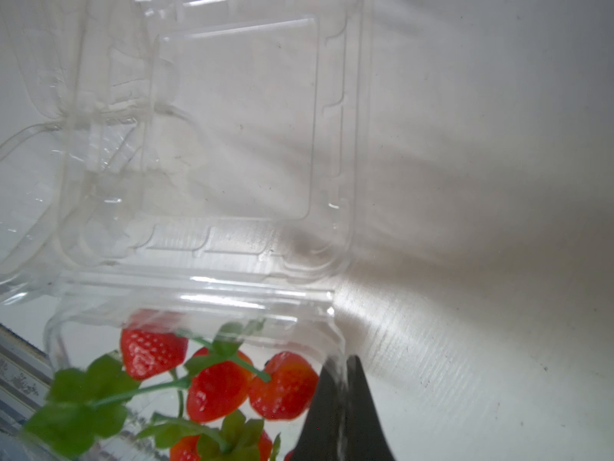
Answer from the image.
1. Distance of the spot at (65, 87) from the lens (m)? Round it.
Estimated at 0.19 meters.
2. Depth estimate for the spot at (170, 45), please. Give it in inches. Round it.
Around 7 inches.
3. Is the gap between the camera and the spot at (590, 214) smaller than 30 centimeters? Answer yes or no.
Yes.
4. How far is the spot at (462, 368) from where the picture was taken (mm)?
142 millimeters or so.
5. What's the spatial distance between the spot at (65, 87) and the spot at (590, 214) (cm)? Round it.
Roughly 33 centimeters.
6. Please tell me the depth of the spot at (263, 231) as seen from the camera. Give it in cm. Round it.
Close to 16 centimeters.
